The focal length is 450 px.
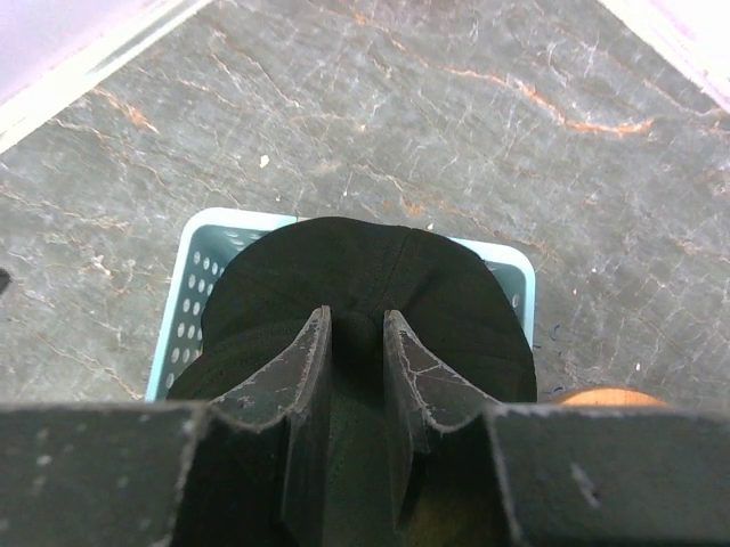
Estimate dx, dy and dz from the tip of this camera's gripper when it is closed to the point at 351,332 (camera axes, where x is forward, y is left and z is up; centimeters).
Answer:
(0.8, 0.3, -0.3)

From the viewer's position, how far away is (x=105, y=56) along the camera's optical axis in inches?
14.80

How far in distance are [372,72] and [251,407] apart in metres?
0.364

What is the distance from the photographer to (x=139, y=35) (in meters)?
0.380

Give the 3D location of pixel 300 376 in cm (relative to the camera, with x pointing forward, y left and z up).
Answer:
(9.0, 1.3, -2.0)

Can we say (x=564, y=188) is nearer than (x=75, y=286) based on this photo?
No

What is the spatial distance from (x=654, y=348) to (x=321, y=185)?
0.945 feet

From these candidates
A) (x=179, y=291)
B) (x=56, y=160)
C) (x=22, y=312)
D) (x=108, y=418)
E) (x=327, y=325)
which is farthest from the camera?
(x=56, y=160)

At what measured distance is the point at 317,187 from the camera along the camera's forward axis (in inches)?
14.03

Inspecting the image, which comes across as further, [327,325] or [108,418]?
[327,325]

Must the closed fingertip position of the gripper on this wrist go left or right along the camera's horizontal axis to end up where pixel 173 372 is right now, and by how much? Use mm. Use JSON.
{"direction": "left", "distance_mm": 109}

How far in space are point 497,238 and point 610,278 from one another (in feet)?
0.309

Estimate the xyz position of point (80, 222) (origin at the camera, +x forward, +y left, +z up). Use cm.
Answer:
(34.5, 22.2, 4.1)

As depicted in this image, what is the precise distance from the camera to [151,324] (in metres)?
0.331

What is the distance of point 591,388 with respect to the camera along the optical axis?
0.322m

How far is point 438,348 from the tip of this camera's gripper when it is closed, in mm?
36

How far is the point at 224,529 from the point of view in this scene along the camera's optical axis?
3.5cm

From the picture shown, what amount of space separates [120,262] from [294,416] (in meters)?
0.328

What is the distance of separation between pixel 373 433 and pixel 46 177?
350 mm

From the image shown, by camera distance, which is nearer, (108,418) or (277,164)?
(108,418)

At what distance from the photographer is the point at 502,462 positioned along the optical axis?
0.033 meters

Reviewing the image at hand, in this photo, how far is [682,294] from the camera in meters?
0.348

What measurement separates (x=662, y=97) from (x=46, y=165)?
1.702 ft

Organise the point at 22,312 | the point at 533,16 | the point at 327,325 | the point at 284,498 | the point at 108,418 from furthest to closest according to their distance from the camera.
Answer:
the point at 533,16
the point at 22,312
the point at 327,325
the point at 284,498
the point at 108,418

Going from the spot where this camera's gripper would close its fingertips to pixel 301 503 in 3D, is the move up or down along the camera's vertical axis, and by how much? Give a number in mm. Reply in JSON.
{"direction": "down", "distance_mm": 18}

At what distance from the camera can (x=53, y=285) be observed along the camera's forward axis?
0.334 meters

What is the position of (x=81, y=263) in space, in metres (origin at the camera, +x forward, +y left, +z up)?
(0.338, 0.217, 0.009)
